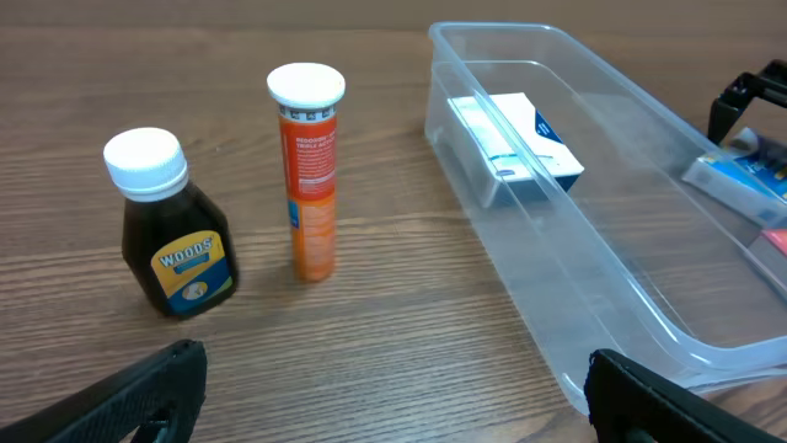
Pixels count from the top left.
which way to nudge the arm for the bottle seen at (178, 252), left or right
The answer is left.
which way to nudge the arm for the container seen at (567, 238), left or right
The answer is right.
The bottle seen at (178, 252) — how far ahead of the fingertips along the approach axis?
10.1 cm in the pointing direction.
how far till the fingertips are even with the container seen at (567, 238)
Looks like 10.8 cm.
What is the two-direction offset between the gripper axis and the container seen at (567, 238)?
Go 8.8 cm right and 2.4 cm down.
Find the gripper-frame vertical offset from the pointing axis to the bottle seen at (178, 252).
Move the gripper 2.9 cm down.
